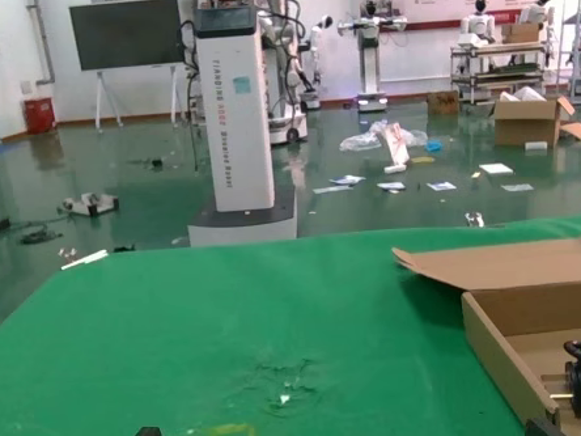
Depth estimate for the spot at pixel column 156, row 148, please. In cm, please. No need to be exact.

524 centimeters.

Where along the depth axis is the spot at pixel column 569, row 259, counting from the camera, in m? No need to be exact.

I'd say 0.60 meters.

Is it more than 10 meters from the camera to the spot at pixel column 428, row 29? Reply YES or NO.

NO

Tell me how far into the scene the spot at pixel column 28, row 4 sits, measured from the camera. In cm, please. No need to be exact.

About 620 centimeters.

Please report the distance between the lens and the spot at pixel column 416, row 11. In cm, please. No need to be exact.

611 centimeters or so.

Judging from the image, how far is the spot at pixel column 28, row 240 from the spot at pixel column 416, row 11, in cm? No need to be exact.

~504 centimeters

